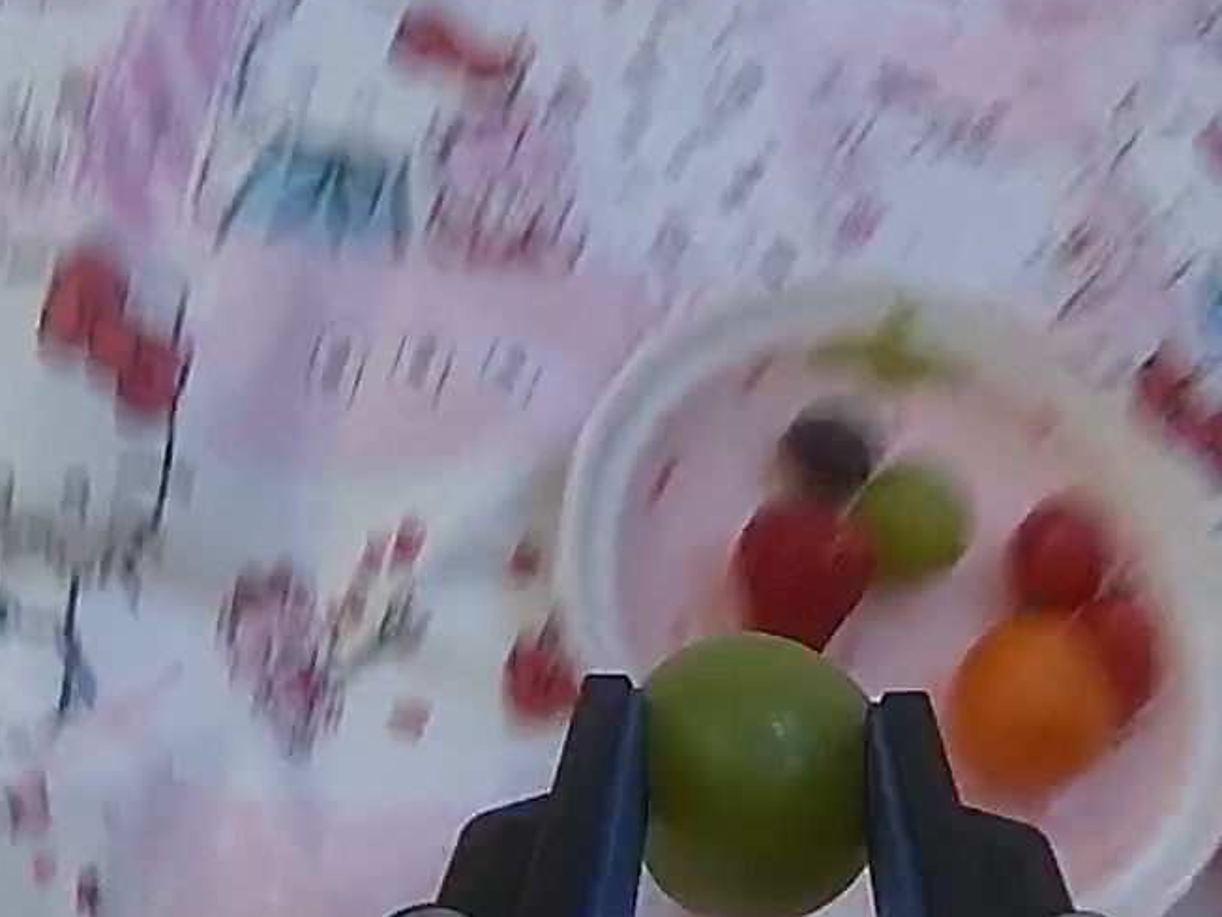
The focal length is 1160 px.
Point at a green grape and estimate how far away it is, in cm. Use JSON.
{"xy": [911, 518], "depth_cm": 30.3}
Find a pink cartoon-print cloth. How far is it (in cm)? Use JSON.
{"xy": [85, 353], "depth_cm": 24.1}
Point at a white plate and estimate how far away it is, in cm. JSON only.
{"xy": [621, 441], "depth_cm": 28.7}
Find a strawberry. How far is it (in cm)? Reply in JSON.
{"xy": [795, 567], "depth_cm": 27.8}
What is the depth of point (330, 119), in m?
0.313
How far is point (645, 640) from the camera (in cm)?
27.4
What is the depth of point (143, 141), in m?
0.275
